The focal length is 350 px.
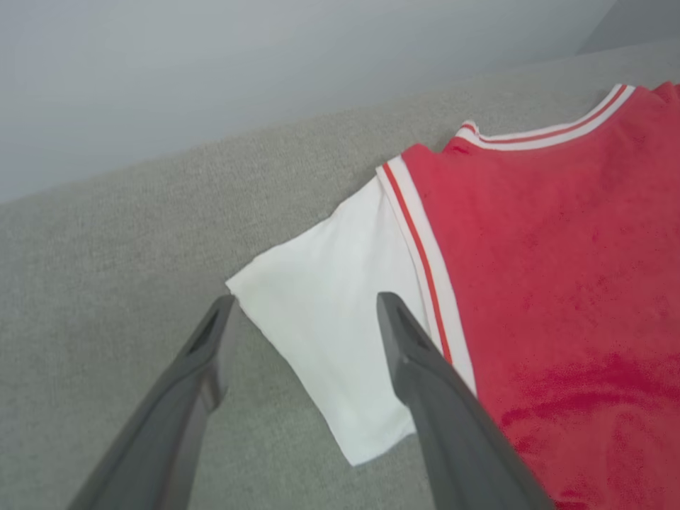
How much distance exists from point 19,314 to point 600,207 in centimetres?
40.0

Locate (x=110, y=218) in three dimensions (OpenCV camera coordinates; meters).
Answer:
(-0.165, -0.026, 0.237)

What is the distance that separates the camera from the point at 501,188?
9.86 inches

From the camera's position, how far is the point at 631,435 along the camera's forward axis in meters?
0.198

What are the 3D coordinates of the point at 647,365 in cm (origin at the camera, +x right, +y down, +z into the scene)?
(17.8, 6.4, 21.1)

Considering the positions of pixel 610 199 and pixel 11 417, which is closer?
pixel 11 417

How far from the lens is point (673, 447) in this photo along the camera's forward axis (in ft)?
0.647

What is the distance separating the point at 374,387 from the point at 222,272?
4.60 inches

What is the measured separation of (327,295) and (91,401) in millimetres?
152

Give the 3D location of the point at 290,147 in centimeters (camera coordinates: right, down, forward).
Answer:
(-3.9, -8.4, 26.8)

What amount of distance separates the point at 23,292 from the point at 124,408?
0.112 metres

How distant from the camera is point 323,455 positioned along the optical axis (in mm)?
188

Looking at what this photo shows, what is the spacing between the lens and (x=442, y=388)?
75 mm

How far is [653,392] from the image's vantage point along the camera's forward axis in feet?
0.678

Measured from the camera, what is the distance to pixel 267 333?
20.8cm

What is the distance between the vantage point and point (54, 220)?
0.235 m

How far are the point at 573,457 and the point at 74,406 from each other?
27.9 cm

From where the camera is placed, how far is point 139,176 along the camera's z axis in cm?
25.2

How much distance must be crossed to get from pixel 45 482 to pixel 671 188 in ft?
1.461
